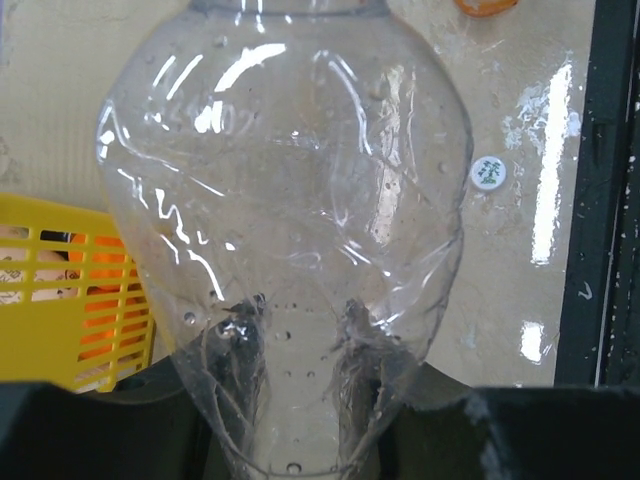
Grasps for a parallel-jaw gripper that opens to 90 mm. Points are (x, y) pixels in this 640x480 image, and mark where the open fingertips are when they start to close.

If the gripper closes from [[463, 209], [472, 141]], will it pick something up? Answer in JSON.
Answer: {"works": false, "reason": "slips"}

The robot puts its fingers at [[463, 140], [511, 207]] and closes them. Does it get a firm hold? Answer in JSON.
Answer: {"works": true}

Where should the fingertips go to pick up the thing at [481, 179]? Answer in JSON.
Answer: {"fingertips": [[459, 163], [514, 186]]}

